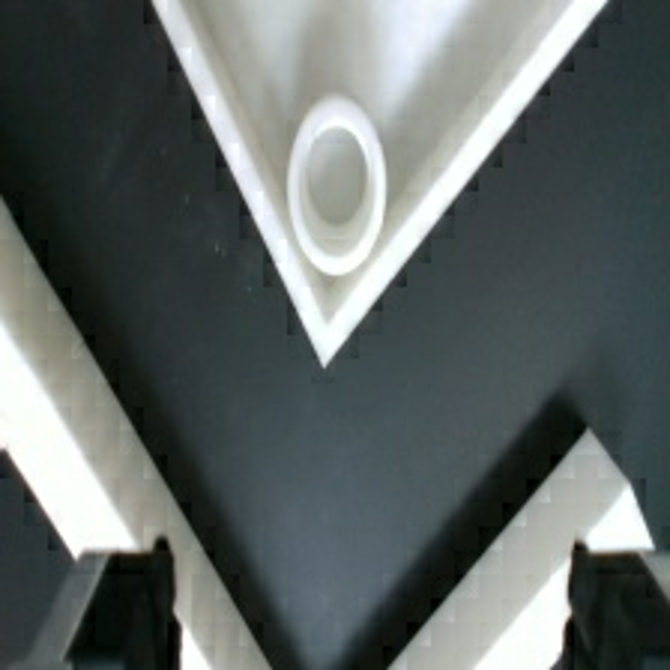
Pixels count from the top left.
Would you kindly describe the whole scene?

Several plain white pieces lie on a dark surface, seen from above. A pointed corner with raised edges and a round ring inside it is at the top, while thick white bars slant in from the lower left and lower right. Dark gripper fingers show at the two bottom corners.

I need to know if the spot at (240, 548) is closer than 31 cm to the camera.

yes

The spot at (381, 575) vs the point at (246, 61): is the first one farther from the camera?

yes

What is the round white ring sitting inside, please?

The corner of a white, raised-edge piece.

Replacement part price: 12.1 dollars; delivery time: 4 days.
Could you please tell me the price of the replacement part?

The replacement part costs 12.1 dollars.

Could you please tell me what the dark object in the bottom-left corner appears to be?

It appears to be one of the gripper's fingers.

